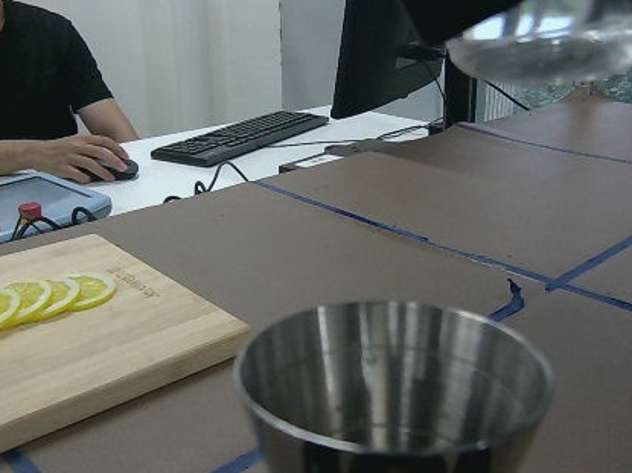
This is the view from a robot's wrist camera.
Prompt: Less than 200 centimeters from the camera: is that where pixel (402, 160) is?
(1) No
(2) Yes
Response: 2

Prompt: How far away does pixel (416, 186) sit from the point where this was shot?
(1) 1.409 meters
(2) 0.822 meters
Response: 2

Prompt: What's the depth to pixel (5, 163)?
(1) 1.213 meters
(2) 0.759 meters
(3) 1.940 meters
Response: 1

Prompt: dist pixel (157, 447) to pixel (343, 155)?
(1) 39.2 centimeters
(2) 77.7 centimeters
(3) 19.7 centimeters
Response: 2

